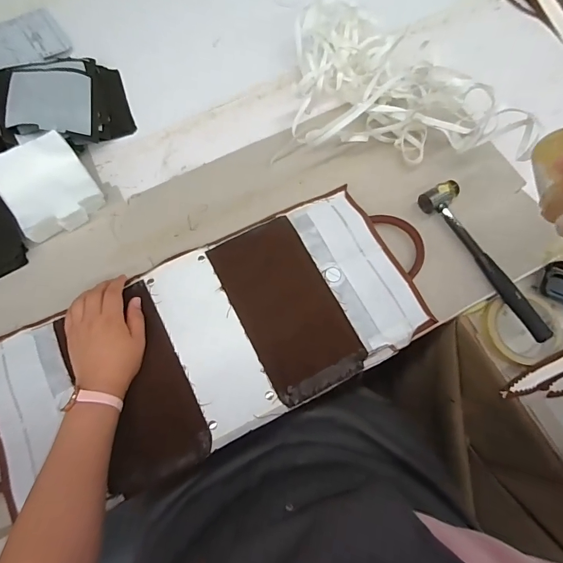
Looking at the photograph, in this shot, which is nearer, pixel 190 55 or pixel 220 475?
pixel 220 475

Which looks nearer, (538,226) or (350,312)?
(350,312)

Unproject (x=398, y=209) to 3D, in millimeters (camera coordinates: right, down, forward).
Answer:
(169, -104, 558)

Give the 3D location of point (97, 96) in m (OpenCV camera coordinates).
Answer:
(-0.280, -0.279, 0.570)

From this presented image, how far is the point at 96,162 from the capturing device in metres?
0.557

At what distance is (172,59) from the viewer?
2.098 ft

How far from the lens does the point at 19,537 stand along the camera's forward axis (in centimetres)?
29.9

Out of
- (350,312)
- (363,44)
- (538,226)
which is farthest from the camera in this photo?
(363,44)

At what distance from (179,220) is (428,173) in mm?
371

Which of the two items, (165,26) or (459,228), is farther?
(165,26)

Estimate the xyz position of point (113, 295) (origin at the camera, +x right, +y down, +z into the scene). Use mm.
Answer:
(-203, 18, 450)

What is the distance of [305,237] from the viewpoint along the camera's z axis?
0.523 m

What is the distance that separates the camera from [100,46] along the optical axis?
0.627m

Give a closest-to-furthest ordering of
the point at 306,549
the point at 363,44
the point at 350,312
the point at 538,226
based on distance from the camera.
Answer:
the point at 306,549
the point at 350,312
the point at 538,226
the point at 363,44

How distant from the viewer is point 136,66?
2.059ft

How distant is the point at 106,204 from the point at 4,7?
0.629m

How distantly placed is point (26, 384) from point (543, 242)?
0.688 meters

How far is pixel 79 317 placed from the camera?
0.435 m

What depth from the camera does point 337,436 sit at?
50.0 cm

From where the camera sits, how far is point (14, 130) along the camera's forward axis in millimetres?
510

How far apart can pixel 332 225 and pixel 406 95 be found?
0.232 metres

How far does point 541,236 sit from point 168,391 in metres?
0.534

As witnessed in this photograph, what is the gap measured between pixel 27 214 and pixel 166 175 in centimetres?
18.9
